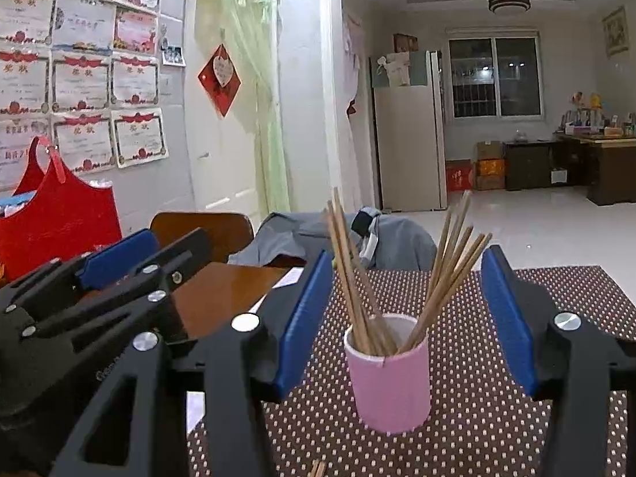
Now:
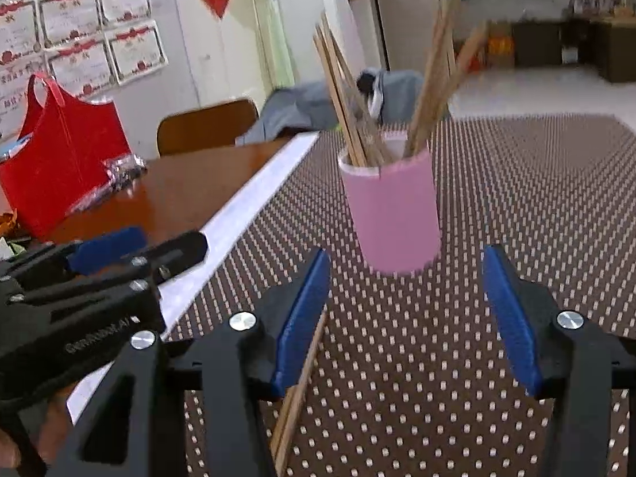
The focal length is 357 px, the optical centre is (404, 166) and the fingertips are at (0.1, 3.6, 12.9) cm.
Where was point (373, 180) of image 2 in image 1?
[377, 365]
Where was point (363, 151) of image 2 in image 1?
[367, 331]
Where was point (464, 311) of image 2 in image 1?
[450, 471]
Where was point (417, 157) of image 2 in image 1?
[418, 346]
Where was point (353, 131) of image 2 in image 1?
[358, 313]
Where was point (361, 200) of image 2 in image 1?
[363, 377]
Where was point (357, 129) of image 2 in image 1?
[361, 311]
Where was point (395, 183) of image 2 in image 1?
[397, 367]
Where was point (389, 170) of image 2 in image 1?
[393, 358]
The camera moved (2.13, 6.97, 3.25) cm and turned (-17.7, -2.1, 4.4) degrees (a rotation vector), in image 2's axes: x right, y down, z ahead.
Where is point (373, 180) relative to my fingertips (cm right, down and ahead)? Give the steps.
Same point in image 1: (377, 365)
Lens distortion: too large to triangulate
Estimated depth: about 28.2 cm
Right of the camera = (x - centre x) * depth / focal length = (373 - 404) * 28.2 / 357 = -2.4 cm
Down from the camera = (y - centre y) * depth / focal length = (180 - 166) * 28.2 / 357 = 1.1 cm
Offset = (right, down, depth) - fingertips = (-2.4, 1.1, 28.2) - (0.1, 3.6, 12.9) = (-2.5, -2.5, 15.3) cm
Would closing now pinch that exact spot? no
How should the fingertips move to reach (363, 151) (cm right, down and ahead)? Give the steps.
Same point in image 1: (367, 331)
Lens distortion: too large to triangulate
Estimated depth: about 31.6 cm
Right of the camera = (x - centre x) * depth / focal length = (363 - 404) * 31.6 / 357 = -3.6 cm
Down from the camera = (y - centre y) * depth / focal length = (151 - 166) * 31.6 / 357 = -1.3 cm
Offset = (right, down, depth) - fingertips = (-3.6, -1.3, 31.6) - (0.1, 3.6, 12.9) = (-3.7, -4.9, 18.7) cm
Would closing now pinch that exact spot? no
